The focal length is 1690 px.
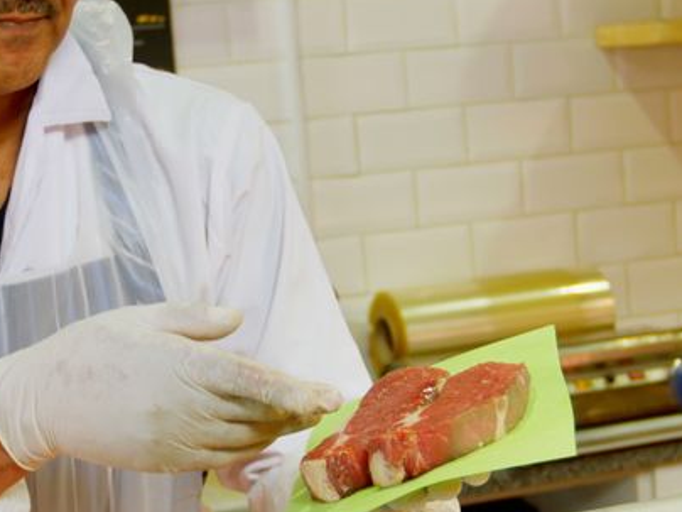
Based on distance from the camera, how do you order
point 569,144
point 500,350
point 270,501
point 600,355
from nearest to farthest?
point 500,350
point 270,501
point 600,355
point 569,144

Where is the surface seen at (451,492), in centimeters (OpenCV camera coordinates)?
(10, 21, 150)

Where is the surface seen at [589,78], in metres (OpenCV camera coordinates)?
(0.58, -0.41, 3.96)

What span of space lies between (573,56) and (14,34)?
2.11m

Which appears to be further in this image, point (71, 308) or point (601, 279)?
point (601, 279)

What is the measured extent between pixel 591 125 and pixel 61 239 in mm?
2127

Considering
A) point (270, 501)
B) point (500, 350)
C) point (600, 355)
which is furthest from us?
point (600, 355)

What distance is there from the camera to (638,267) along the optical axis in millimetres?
4023

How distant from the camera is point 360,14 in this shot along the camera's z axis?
376cm

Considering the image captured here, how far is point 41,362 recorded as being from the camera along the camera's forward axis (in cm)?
172

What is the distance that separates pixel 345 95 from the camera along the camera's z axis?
376cm

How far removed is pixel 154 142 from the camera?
215 cm

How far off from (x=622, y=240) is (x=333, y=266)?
727 millimetres

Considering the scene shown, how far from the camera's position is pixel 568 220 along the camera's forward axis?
13.0 ft

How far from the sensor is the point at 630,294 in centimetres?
402

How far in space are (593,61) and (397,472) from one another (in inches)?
107

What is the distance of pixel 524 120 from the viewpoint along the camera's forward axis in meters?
3.91

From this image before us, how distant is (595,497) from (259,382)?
1849 mm

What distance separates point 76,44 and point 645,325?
213 cm

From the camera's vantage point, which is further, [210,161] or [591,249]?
[591,249]

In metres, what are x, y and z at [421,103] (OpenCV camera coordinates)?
(0.18, -0.34, 3.82)

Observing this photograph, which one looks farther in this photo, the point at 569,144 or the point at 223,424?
the point at 569,144

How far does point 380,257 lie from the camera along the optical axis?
379 cm
